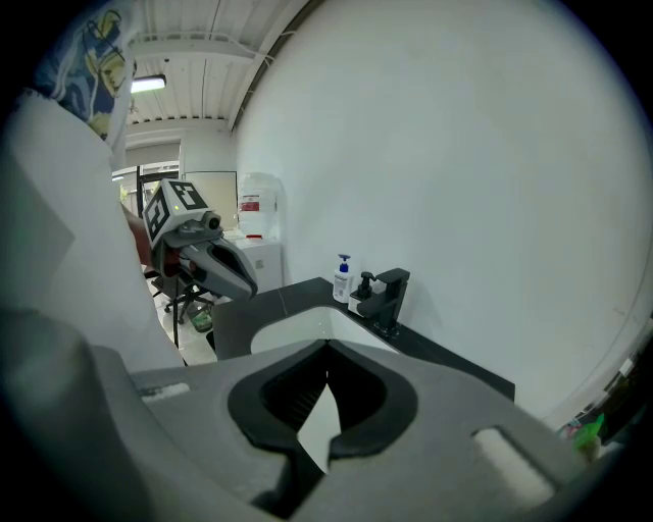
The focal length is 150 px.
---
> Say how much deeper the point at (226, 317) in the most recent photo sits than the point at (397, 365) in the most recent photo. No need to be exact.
Roughly 34 centimeters.
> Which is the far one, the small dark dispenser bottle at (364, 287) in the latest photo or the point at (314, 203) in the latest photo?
The point at (314, 203) in the latest photo.
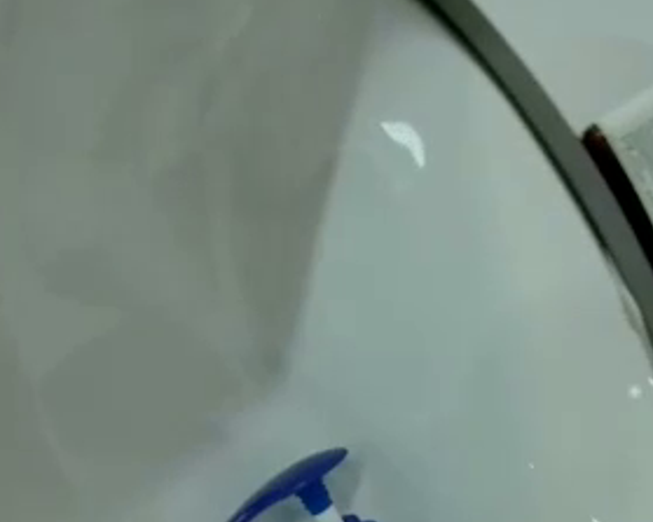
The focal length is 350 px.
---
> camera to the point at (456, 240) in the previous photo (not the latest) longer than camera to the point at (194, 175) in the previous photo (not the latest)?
No.
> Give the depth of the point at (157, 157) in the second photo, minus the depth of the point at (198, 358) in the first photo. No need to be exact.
-75 centimeters.
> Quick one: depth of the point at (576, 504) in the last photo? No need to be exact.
Roughly 8 centimeters.
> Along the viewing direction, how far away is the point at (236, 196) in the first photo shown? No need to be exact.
Roughly 234 centimeters.
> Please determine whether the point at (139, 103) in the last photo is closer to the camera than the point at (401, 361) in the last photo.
No.
